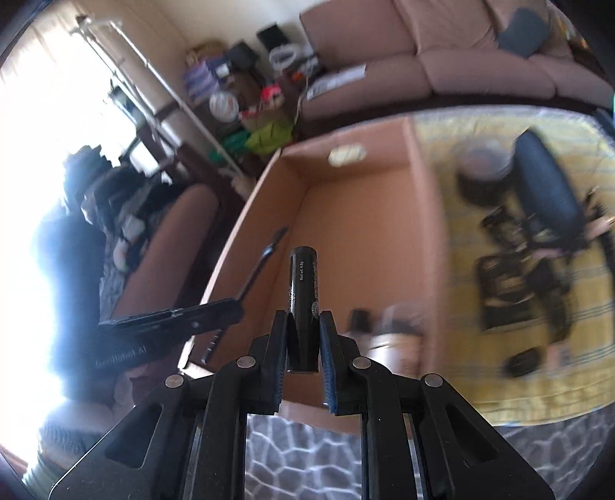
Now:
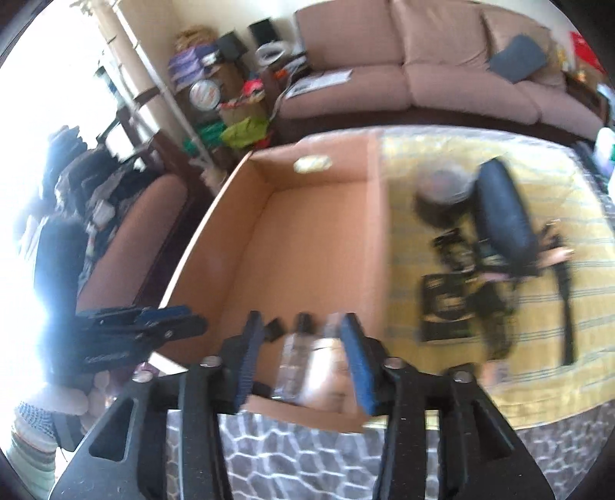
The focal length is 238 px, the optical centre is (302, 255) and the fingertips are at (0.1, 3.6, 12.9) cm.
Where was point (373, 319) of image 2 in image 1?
[437, 308]
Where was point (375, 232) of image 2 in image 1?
[426, 216]
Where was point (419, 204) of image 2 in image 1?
[462, 185]
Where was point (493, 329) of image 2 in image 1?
[553, 309]
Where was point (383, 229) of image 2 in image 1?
[434, 212]
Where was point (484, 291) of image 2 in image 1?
[540, 269]
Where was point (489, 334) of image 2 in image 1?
[550, 314]
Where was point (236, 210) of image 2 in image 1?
[272, 208]
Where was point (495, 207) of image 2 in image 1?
[538, 181]
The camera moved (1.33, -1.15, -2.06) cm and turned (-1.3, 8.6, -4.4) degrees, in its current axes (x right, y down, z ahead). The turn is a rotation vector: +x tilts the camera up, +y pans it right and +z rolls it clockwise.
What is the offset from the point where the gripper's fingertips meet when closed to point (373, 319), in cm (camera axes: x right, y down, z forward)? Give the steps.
Same point in image 1: (437, 308)
Lens distortion: too large to triangulate
Depth by eye ≈ 15.7 cm
Right of the camera ≈ 5.0 cm
Down from the camera ≈ 4.5 cm
Offset = (right, down, depth) - fingertips = (5.0, 4.5, 15.7) - (0.1, 3.6, 12.9) = (4.9, 0.9, 2.8) cm
Between the fingers? no
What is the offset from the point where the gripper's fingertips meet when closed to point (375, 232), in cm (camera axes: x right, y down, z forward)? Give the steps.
Same point in image 1: (426, 216)
Lens distortion: too large to triangulate
Depth by eye ≈ 20.2 cm
Right of the camera ≈ 6.5 cm
Down from the camera ≈ -2.0 cm
Offset = (right, down, depth) - fingertips = (6.5, -2.0, 20.2) - (0.1, 3.6, 12.9) = (6.4, -5.6, 7.3) cm
Between the fingers? no
